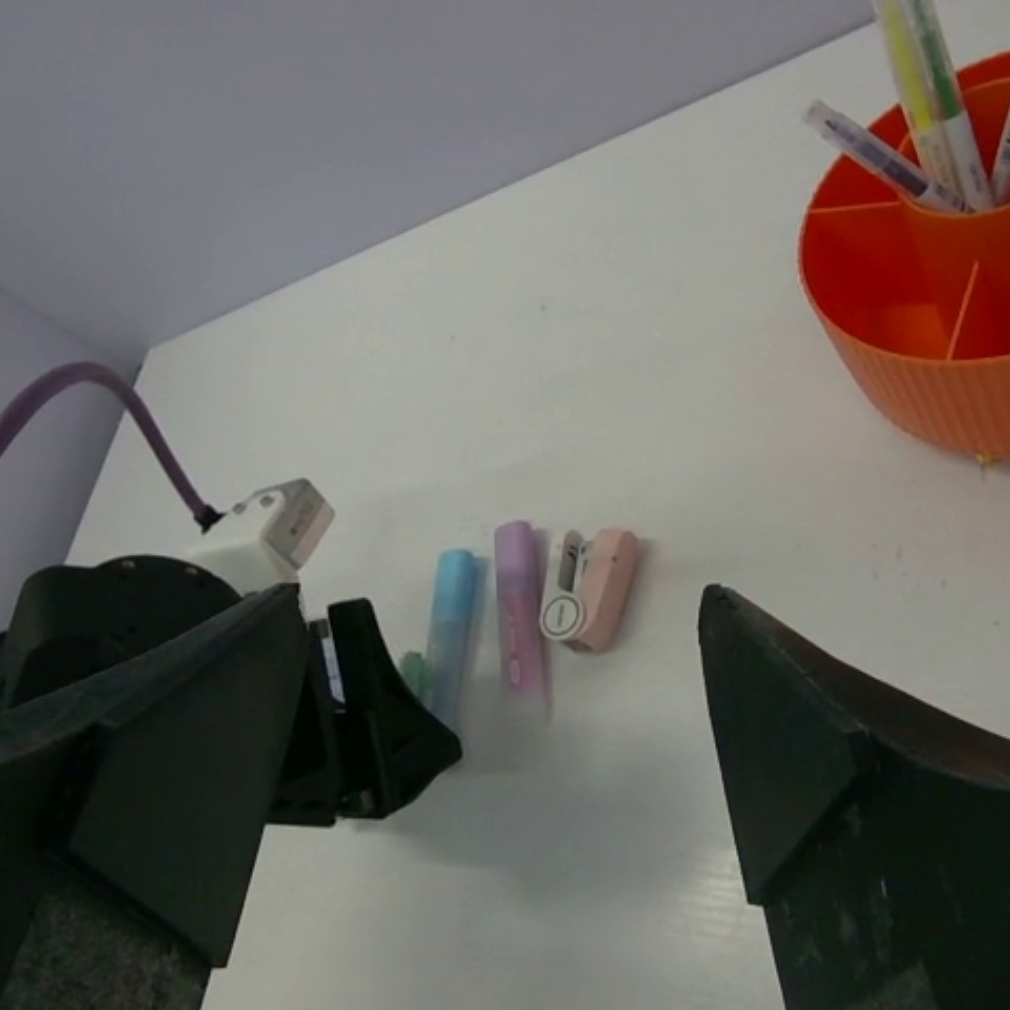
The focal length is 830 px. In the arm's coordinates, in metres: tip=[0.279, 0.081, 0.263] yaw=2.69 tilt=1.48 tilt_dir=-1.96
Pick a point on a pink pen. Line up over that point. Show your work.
Pink pen: pixel (516, 541)
Spot straight below the gripper: (884, 837)
Offset right in the image ≈ -0.158 m
Offset up in the image ≈ 0.172 m
Image right, in the arm's axes = (cos(yaw), sin(yaw)) = (cos(2.69), sin(2.69)) = (-0.900, 0.436)
Image up, in the arm's axes = (-sin(yaw), cos(yaw)) = (-0.436, -0.900)
Move = offset right × image right + offset up × image up = -0.158 × (-0.900, 0.436) + 0.172 × (-0.436, -0.900) = (0.067, -0.224) m
New position = tip + move = (0.279, 0.081) + (0.067, -0.224) = (0.346, -0.143) m
Distance to move = √(0.067² + (-0.224)²) = 0.234 m
Already lined up (within 0.02 m)? 0.234 ≥ 0.02, so no
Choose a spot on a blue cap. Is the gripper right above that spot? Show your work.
Blue cap: pixel (455, 583)
Spot straight below the gripper: (884, 837)
Offset right in the image ≈ -0.202 m
Offset up in the image ≈ 0.159 m
Image right, in the arm's axes = (cos(yaw), sin(yaw)) = (cos(2.69), sin(2.69)) = (-0.900, 0.436)
Image up, in the arm's axes = (-sin(yaw), cos(yaw)) = (-0.436, -0.900)
Move = offset right × image right + offset up × image up = -0.202 × (-0.900, 0.436) + 0.159 × (-0.436, -0.900) = (0.112, -0.231) m
New position = tip + move = (0.279, 0.081) + (0.112, -0.231) = (0.391, -0.150) m
Distance to move = √(0.112² + (-0.231)²) = 0.257 m
Lined up (within 0.02 m)? 0.257 ≥ 0.02, so no
